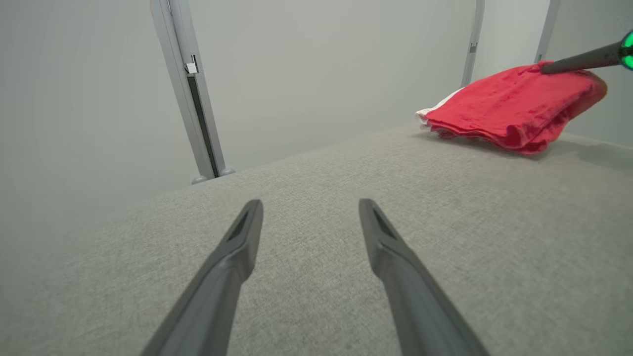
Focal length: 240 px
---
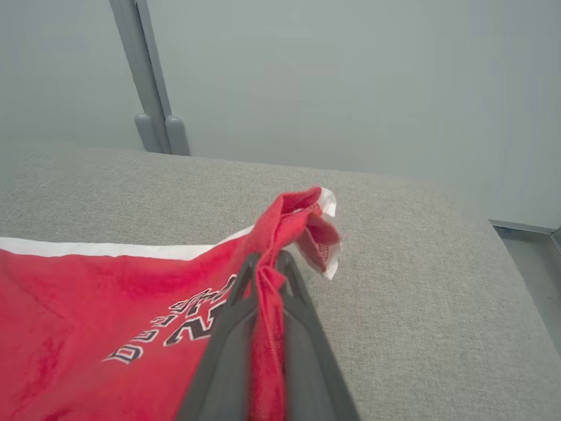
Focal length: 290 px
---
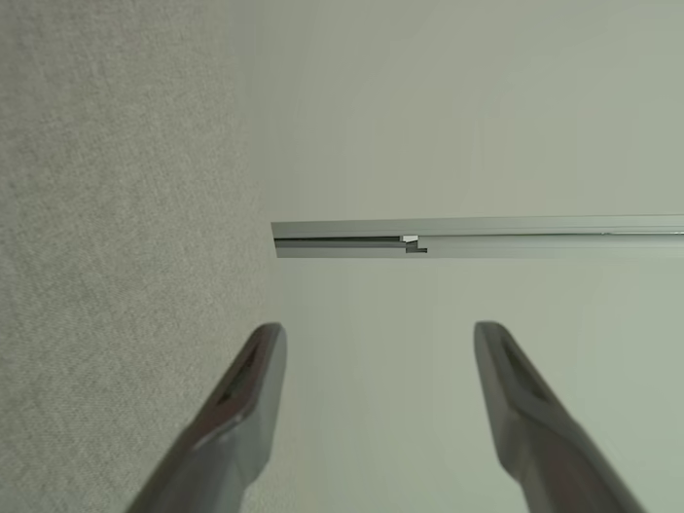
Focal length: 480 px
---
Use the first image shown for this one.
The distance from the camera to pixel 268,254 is 17.3 cm.
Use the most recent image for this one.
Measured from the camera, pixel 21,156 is 15.5 cm away.
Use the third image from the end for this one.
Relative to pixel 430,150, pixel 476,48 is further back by 54.0 cm.
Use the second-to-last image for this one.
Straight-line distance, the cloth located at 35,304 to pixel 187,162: 20.6 cm.
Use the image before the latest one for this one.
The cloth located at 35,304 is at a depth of 16.7 cm.
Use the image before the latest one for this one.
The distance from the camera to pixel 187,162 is 33.2 cm.
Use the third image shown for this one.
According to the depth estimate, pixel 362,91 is 68.1 cm from the camera.
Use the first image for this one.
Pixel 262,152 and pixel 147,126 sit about 26.4 cm from each other.
